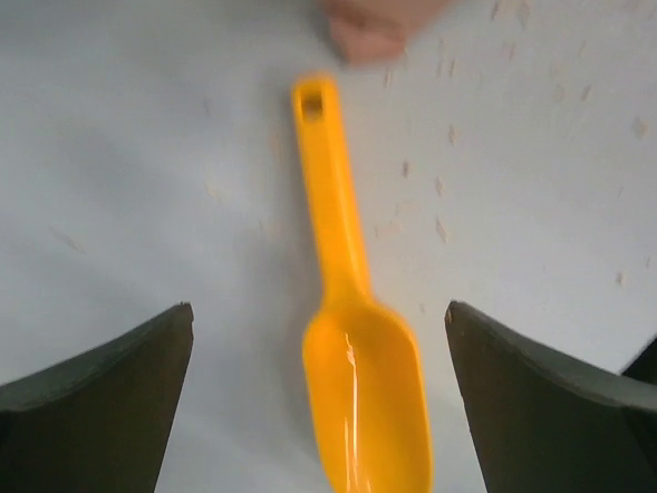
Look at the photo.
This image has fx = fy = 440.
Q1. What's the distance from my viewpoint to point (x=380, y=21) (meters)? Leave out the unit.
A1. 0.208

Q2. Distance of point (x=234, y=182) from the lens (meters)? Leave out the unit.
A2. 0.245

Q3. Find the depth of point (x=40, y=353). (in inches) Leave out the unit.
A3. 11.3

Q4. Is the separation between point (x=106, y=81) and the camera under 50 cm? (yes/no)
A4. Yes.

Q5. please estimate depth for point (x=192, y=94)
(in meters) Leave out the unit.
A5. 0.236

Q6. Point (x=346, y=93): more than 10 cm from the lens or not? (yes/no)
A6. Yes.

